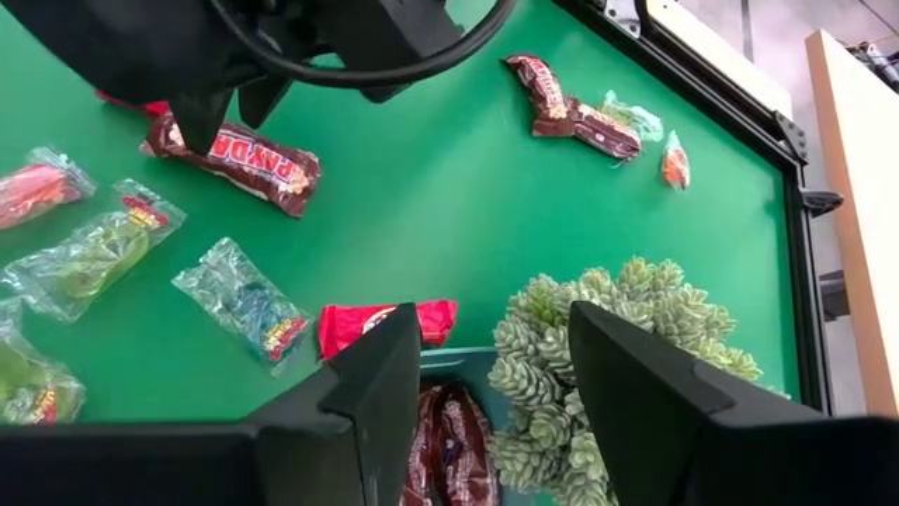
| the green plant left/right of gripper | right |
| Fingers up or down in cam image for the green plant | down |
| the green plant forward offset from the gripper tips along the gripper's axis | 6.8cm |
